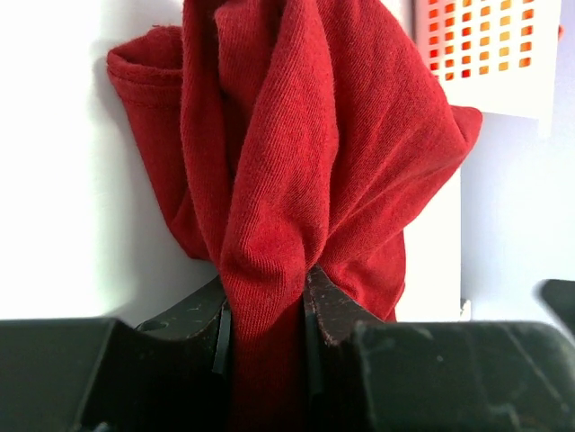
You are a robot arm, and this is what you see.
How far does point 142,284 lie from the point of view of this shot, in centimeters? 11.1cm.
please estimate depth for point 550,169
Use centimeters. Its depth is about 51.8cm.
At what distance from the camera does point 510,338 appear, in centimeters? 3.3cm from the camera.
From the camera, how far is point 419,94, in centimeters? The camera is 11.2cm from point 419,94.
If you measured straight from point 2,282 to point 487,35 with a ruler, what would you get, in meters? Around 0.323m.
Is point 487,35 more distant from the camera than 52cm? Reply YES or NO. NO
